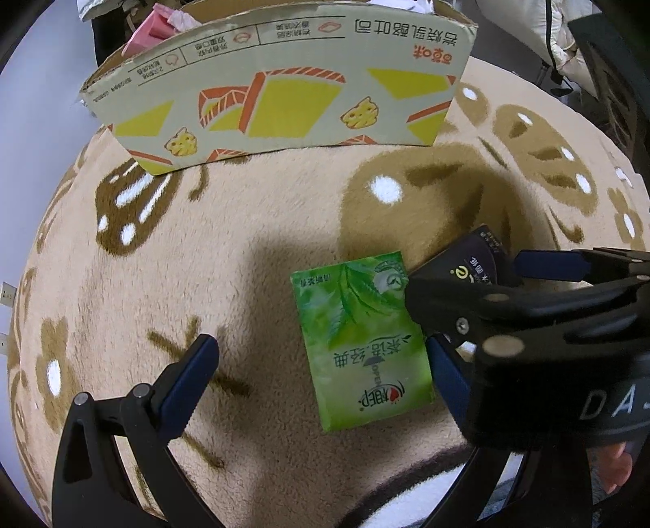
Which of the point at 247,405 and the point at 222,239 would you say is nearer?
the point at 247,405

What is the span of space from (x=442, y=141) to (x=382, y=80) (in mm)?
84

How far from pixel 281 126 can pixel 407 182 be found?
0.093 m

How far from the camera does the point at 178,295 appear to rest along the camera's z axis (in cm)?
13.8

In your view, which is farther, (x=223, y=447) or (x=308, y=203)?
(x=308, y=203)

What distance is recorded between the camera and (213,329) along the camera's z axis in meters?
0.130

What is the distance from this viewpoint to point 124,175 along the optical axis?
0.568ft

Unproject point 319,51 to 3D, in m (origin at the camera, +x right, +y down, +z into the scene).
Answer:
(-0.001, -0.110, 0.094)

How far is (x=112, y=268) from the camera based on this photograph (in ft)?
0.486

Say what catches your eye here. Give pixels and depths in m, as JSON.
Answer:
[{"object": "black pack", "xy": [483, 252], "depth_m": 0.116}, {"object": "rug", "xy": [264, 227], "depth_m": 0.151}, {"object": "open cardboard box", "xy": [284, 94], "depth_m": 0.122}, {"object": "green tissue pack", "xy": [361, 345], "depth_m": 0.099}]

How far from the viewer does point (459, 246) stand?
4.74 inches

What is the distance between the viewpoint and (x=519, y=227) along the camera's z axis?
14.1cm

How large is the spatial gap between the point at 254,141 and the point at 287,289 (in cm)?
10.7

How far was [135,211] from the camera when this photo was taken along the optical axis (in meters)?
0.164

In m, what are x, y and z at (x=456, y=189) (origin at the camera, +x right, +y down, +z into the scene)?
(0.096, -0.054, 0.154)

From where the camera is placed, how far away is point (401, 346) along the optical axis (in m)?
0.098

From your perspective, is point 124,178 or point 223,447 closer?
point 223,447

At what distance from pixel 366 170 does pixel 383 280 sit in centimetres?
9.0
